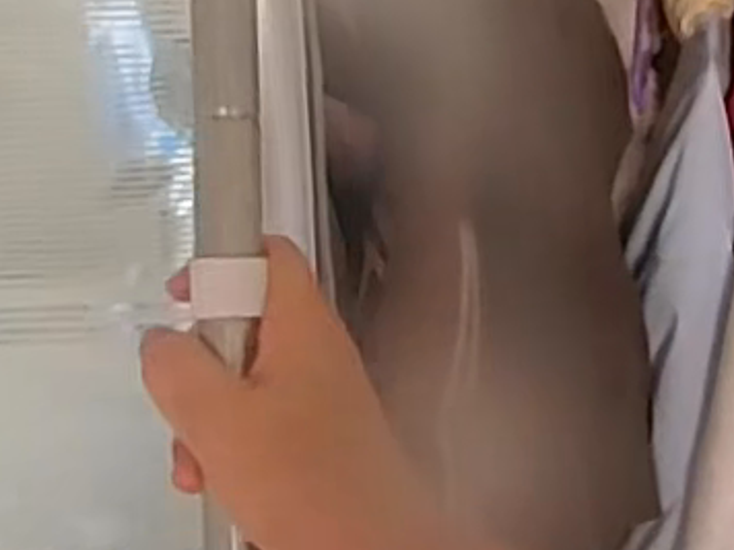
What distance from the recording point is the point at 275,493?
386 millimetres

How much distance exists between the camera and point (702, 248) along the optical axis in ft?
3.122

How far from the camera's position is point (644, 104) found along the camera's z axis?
1.034 meters

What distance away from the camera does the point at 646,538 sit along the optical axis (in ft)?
3.474

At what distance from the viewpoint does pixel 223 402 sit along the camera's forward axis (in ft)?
1.287

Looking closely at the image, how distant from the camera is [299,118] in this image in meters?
0.739

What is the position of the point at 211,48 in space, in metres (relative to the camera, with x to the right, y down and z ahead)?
(-0.050, -0.074, 0.419)

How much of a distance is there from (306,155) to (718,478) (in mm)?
443

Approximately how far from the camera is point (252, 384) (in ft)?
1.300

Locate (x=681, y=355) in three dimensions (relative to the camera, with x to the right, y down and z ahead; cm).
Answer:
(24.9, 6.4, 97.0)

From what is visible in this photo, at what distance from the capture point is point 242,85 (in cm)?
42.2

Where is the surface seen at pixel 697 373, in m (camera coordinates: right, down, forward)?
(0.261, 0.078, 0.966)

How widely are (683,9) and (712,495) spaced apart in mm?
386

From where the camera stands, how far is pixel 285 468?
386 millimetres
